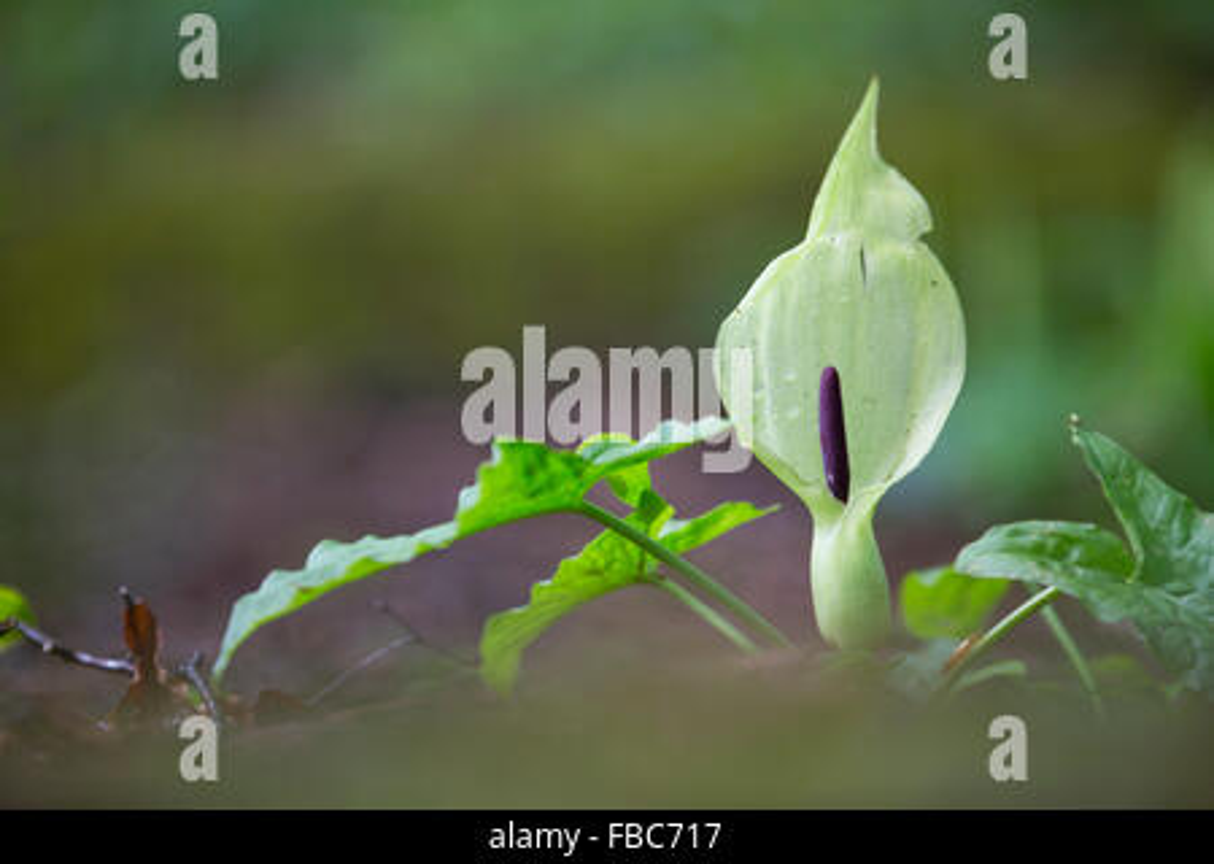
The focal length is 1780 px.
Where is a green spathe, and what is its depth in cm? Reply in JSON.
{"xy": [875, 363], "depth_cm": 57.2}
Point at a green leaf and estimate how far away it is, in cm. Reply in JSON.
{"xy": [473, 514], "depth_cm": 49.9}
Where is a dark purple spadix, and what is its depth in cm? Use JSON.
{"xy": [832, 436], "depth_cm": 55.8}
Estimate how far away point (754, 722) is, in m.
0.416
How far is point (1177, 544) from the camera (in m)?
0.528
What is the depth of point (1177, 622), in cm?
49.8
